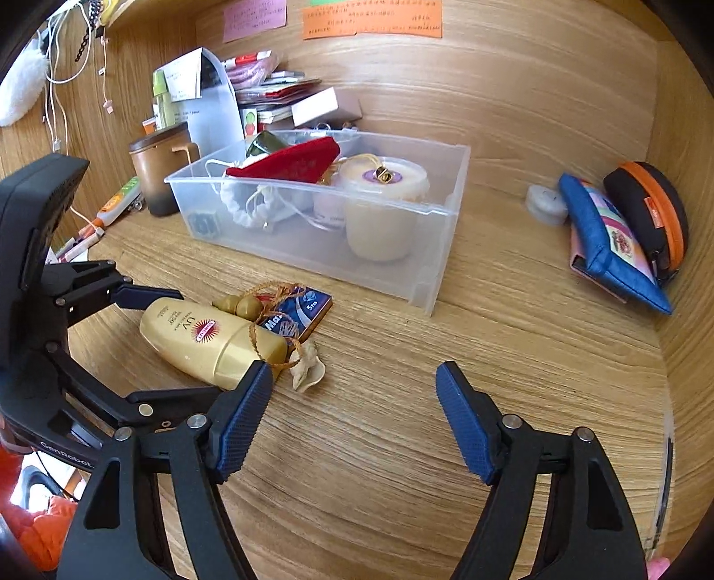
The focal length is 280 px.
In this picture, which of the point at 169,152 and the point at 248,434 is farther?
the point at 169,152

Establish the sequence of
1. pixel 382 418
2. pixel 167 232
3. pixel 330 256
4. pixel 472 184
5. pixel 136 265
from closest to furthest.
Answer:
pixel 382 418 < pixel 330 256 < pixel 136 265 < pixel 167 232 < pixel 472 184

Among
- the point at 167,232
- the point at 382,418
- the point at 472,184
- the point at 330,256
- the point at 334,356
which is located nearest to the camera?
the point at 382,418

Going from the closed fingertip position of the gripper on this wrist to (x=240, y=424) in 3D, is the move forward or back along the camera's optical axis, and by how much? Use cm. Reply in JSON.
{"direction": "back", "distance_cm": 5.3}

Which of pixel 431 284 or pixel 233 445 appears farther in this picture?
pixel 431 284

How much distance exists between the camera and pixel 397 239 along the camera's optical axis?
0.152 metres

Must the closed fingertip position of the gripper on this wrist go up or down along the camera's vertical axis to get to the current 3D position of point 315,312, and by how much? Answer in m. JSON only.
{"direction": "up", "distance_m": 0.027}

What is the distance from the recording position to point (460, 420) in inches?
3.30

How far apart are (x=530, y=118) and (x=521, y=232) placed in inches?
6.51

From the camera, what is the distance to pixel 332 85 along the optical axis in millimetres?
326

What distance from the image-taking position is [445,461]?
0.371ft

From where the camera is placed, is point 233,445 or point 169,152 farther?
point 169,152

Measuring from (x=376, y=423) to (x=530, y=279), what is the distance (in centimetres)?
17.9

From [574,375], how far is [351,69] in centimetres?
44.0

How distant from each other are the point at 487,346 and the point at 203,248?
0.850 ft

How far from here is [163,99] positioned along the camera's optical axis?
26.5 centimetres

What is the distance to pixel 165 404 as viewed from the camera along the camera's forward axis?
0.101 meters

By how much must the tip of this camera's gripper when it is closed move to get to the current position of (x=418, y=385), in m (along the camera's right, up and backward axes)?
(0.036, -0.012, -0.016)

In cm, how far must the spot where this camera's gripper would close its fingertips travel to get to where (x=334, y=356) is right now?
3.2

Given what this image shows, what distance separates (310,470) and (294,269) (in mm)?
149

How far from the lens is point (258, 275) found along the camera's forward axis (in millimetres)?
211

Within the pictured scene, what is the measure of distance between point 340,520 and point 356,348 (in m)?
0.098

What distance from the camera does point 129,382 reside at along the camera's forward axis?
0.138m

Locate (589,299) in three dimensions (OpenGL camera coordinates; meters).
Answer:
(0.220, -0.002, -0.186)

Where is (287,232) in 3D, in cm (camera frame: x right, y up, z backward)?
(-4.6, 4.6, -18.9)

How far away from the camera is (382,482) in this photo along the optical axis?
10.8 centimetres

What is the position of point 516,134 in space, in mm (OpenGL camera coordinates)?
(215, 214, -269)
